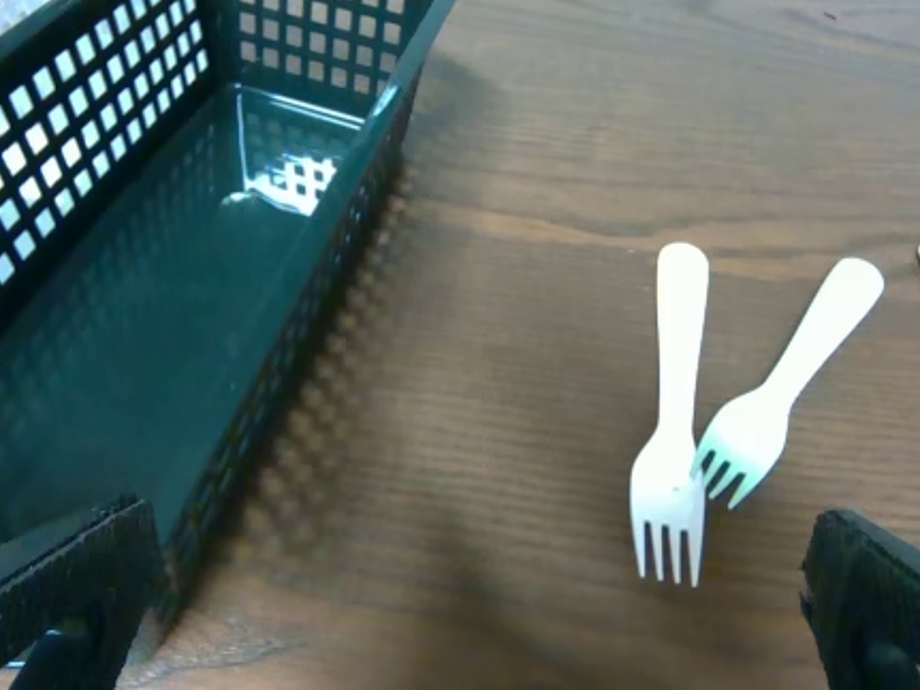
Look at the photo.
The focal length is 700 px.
To slide the white handle seen at (684, 265) toward the centre of the photo, which side of it should you push on, left or right? right
If this photo were rotated 180 degrees, which would then sit nearer the top edge, the white fork seen at (664, 485) or the white handle seen at (684, 265)? the white fork
